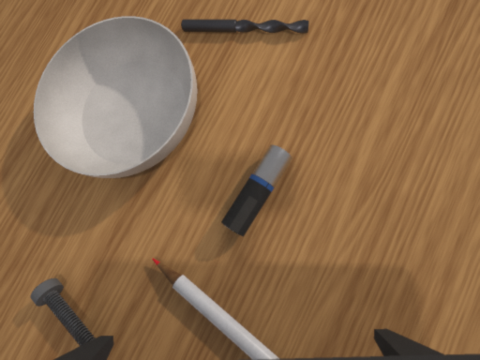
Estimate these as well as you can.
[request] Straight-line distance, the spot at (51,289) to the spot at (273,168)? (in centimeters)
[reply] 13.9 centimetres.
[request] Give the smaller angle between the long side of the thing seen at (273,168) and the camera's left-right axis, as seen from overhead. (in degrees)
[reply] 57°.
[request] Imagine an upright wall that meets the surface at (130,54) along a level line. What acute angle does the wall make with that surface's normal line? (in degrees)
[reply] 41°.
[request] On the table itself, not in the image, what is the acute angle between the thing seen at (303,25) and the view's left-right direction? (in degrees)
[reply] 9°.
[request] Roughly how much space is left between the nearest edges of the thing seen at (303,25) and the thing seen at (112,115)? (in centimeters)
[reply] 1.8 centimetres.
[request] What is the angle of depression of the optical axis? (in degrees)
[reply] 74°.
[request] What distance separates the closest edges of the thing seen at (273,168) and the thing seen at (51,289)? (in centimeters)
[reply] 9.0 centimetres.
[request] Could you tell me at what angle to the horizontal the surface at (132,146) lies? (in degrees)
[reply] 0°.
